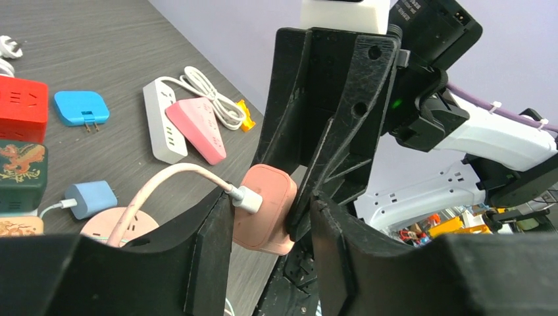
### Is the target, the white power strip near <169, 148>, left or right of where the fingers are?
left

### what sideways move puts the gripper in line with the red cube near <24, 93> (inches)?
11.1 in to the left

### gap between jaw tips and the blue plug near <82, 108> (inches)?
roughly 16.5 in

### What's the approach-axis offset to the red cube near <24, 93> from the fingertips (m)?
roughly 0.178 m

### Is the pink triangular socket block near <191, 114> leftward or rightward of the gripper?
left

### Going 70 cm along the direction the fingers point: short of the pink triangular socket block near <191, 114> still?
no

